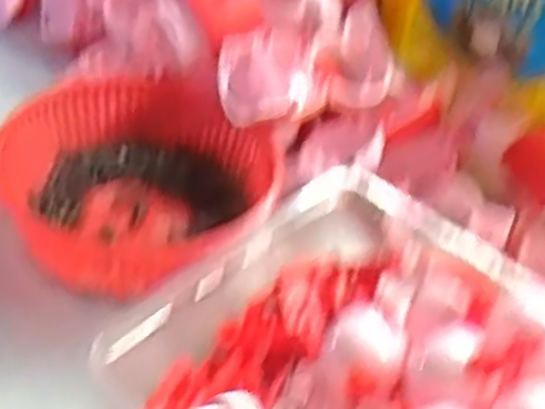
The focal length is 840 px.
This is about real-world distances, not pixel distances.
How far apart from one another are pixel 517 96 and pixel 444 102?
0.201 ft

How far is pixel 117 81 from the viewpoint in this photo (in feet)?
1.497

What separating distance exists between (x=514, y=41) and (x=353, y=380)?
0.811ft

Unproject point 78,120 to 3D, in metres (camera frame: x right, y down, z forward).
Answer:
(-0.105, -0.046, 0.447)

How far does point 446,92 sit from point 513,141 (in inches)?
1.79

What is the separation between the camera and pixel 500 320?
1.101 feet

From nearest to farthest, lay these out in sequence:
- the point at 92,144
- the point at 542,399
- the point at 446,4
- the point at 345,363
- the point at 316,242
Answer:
the point at 542,399 < the point at 345,363 < the point at 316,242 < the point at 92,144 < the point at 446,4

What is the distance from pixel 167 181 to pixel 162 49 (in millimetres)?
81

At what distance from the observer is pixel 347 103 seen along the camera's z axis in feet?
1.486

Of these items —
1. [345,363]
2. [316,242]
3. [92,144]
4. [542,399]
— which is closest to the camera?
[542,399]

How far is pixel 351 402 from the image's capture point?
1.116 feet

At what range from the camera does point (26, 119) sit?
0.414 metres

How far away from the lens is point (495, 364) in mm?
318

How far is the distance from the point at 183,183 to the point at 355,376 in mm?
160

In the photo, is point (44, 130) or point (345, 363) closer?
point (345, 363)

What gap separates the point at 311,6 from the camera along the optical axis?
0.473 metres

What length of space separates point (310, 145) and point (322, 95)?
0.038m

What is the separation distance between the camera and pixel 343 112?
1.546 ft

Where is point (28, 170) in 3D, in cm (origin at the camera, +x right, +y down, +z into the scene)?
(-12.6, -1.8, 42.7)

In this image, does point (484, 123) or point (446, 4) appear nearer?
point (484, 123)

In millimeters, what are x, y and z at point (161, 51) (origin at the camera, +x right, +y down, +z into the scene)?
(-64, -88, 475)

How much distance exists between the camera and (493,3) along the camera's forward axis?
0.492 meters

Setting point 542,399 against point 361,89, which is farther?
point 361,89
